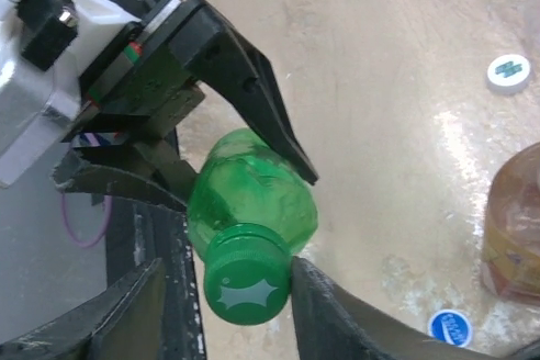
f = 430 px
Q1. If I poke the amber-brown plastic bottle seen at [526, 255] on its left side, will it slide toward the centre of the photo?
A1. no

Q2. Would shoving the white cap seen at [509, 71] rightward bring it closer to the middle of the picture?
A2. no

Q3. A tool is carried from the green bottle seen at [254, 214] straight over to the amber-brown plastic bottle seen at [526, 255]. Does it head left or right in the picture?
A3. right

Q4. To narrow the gap between the white cap seen at [509, 71] and the green bottle seen at [254, 214] by nudging only the green bottle seen at [254, 214], which side of the green bottle seen at [254, 214] do you touch, right or left, in the camera's view?
A4. left

